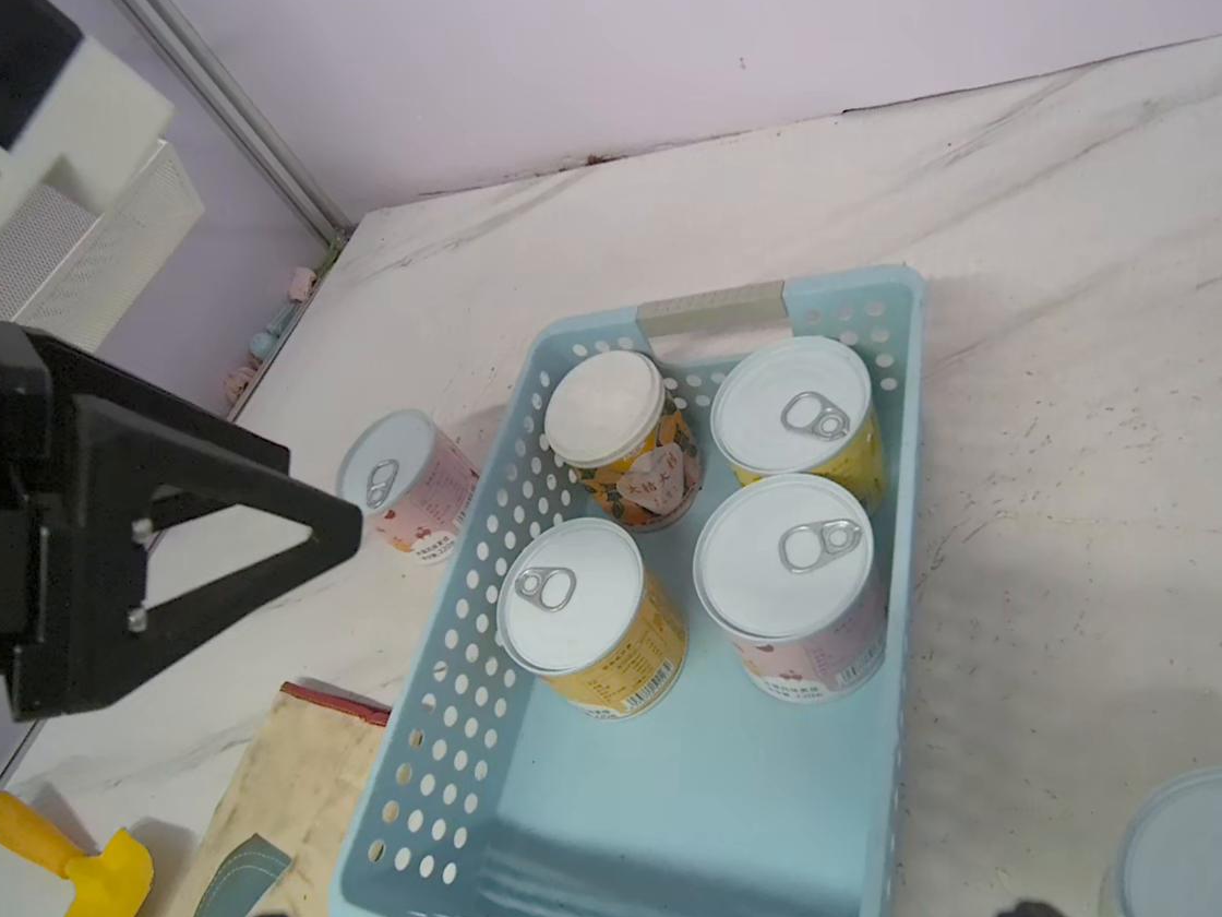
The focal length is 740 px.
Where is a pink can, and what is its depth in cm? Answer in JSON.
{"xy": [404, 477], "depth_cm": 44.4}
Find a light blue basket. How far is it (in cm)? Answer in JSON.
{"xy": [644, 873], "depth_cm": 32.7}
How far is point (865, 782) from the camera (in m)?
0.306
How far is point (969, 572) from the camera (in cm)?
33.4
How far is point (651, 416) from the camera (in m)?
0.364
